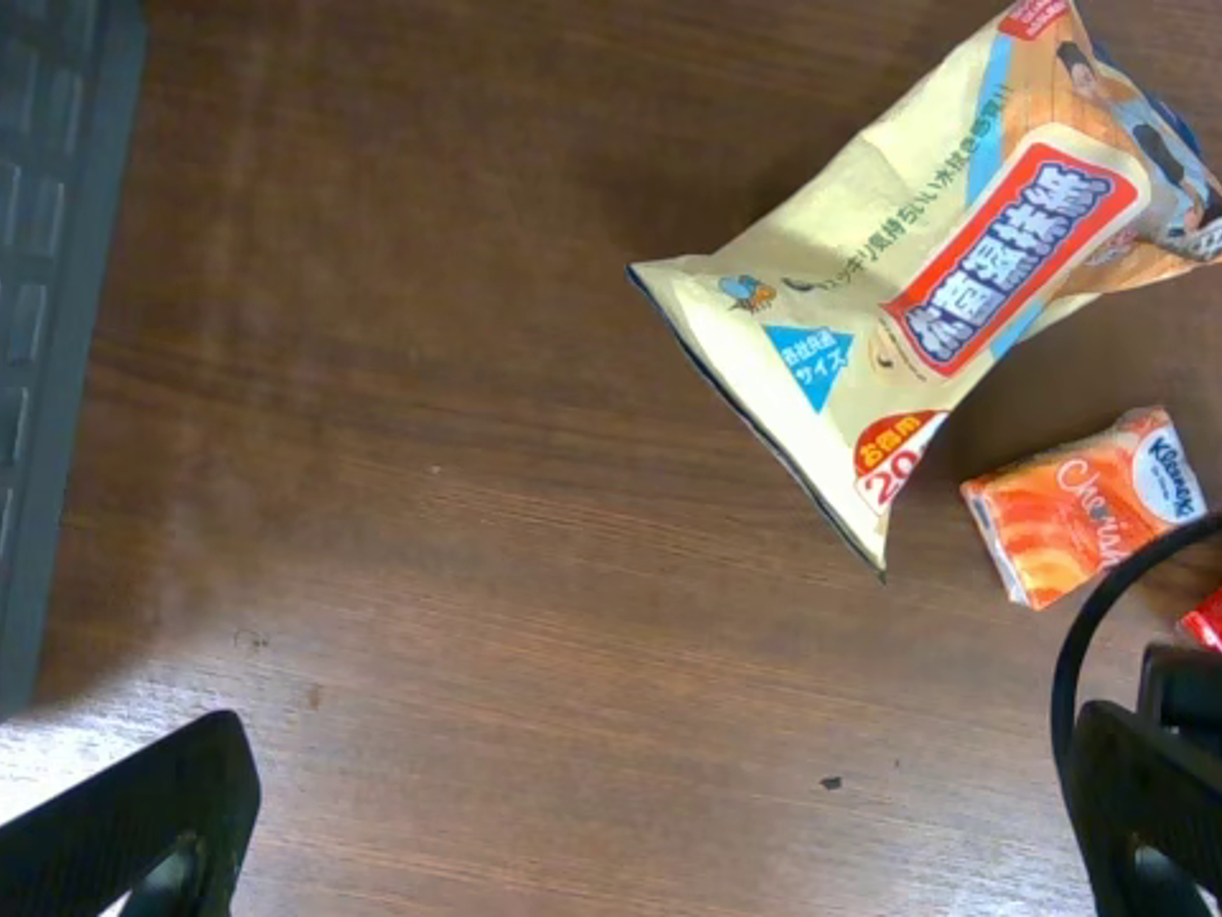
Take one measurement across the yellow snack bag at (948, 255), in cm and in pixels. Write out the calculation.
Actual size ~ 18.2 cm
Edges: (751, 423), (1141, 91)
Apparent size = sqrt((1141 - 751)**2 + (423 - 91)**2) = 512 px
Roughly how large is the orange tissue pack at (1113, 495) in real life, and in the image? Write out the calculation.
Actual size ~ 7.6 cm
Edges: (990, 551), (1187, 462)
Apparent size = sqrt((1187 - 990)**2 + (551 - 462)**2) = 216 px
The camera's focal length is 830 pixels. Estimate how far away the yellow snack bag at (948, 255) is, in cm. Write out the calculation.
Distance = focal length * actual size / apparent size = 830 * 18.2 / 512 = 29.5 cm
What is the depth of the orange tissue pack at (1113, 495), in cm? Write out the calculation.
Distance = focal length * actual size / apparent size = 830 * 7.6 / 216 = 29.2 cm
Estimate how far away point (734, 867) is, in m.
0.342
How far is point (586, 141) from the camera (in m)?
0.326
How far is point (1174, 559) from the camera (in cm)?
33.0
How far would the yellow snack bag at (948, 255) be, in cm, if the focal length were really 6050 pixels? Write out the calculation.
Distance = focal length * actual size / apparent size = 6050 * 18.2 / 512 = 215.1 cm
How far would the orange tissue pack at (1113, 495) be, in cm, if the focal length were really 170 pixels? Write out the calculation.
Distance = focal length * actual size / apparent size = 170 * 7.6 / 216 = 6.0 cm
